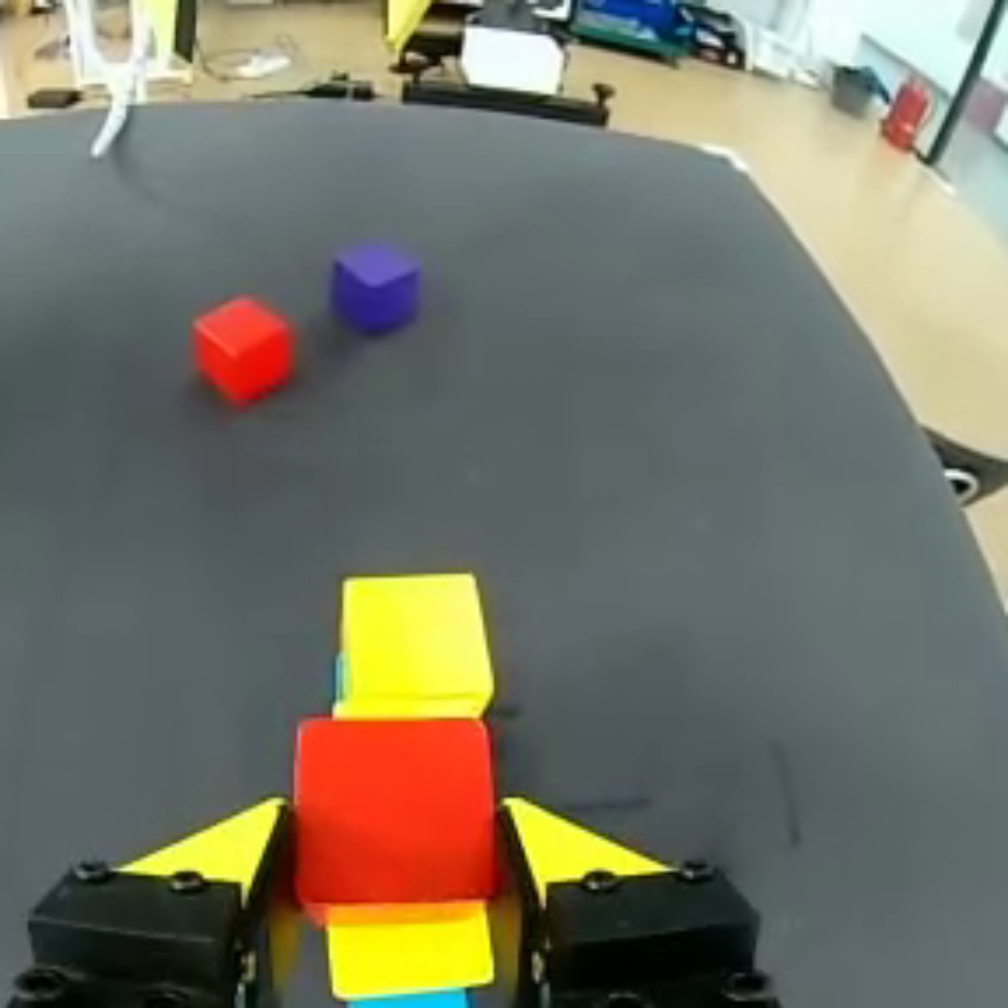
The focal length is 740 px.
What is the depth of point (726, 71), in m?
3.07
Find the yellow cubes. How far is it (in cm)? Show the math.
Location: (414, 645)
Edge pixels: (341, 645), (488, 645)
Size in pixels = 488 − 341 = 147 px
True size ≈ 3.2 cm
Depth = focal length × true size ÷ size in pixels = 740 × 3.2 ÷ 147 = 16.1 cm
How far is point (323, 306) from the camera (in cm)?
35.5
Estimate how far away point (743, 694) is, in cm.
25.3
